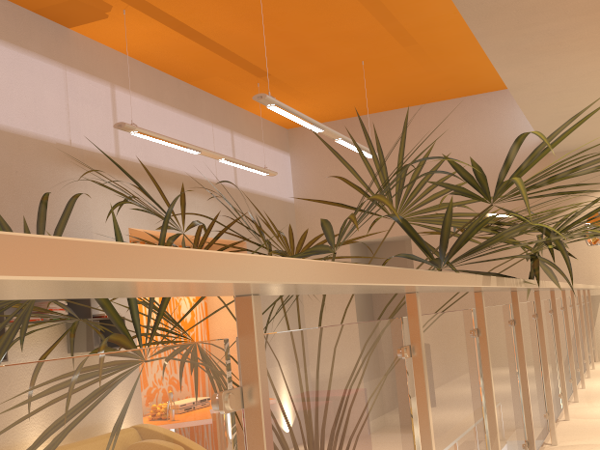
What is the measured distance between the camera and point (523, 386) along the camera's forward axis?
3.98m

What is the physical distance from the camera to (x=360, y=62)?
30.5 ft

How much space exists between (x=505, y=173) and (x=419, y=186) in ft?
4.40

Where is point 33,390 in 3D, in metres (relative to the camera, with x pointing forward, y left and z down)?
(0.80, 0.25, 0.16)

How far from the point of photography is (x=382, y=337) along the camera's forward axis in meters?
1.95

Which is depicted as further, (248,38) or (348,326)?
(248,38)

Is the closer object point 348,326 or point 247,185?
point 348,326

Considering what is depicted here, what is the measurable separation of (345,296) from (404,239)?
1203 millimetres

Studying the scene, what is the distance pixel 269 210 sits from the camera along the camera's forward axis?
11179mm

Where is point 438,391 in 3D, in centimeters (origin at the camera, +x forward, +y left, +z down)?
(241, -39, 47)

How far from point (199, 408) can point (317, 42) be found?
765 cm

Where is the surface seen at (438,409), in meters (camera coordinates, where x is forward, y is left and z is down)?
(2.38, -0.38, 0.51)

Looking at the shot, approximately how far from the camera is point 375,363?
73.8 inches

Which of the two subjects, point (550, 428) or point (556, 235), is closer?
point (556, 235)

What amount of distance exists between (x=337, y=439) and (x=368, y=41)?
24.2ft

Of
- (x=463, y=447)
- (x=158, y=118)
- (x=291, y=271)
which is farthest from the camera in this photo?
(x=158, y=118)

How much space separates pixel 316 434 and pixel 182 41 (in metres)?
6.95

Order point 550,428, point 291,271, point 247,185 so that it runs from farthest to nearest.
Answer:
point 247,185 → point 550,428 → point 291,271

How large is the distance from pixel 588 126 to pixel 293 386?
864cm

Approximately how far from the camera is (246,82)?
9.62 m

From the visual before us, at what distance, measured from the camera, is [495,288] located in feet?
8.74

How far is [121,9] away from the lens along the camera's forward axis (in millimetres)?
7072

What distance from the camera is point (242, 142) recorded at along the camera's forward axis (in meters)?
10.6
